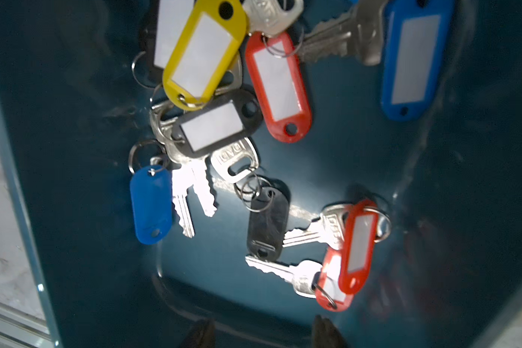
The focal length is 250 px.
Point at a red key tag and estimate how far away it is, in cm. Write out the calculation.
Pixel: (326, 288)
Edge pixels: (324, 260), (338, 311)
Span in the image = √((338 − 324)² + (311 − 260)²) = 53 px
Real span ≈ 3.2 cm
Depth = focal length × real span / span in the image = 250 × 3.2 / 53 = 15.1 cm
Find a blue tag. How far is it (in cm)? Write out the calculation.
Pixel: (151, 188)
Edge pixels: (132, 205), (171, 203)
Span in the image = √((171 − 132)² + (205 − 203)²) = 39 px
Real span ≈ 2.1 cm
Depth = focal length × real span / span in the image = 250 × 2.1 / 39 = 13.5 cm
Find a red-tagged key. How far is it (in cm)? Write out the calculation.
Pixel: (275, 76)
Edge pixels: (256, 93), (302, 78)
Span in the image = √((302 − 256)² + (93 − 78)²) = 48 px
Real span ≈ 2.2 cm
Depth = focal length × real span / span in the image = 250 × 2.2 / 48 = 11.5 cm
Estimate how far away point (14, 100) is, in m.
0.079
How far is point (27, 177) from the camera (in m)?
0.089
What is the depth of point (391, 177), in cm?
12.4
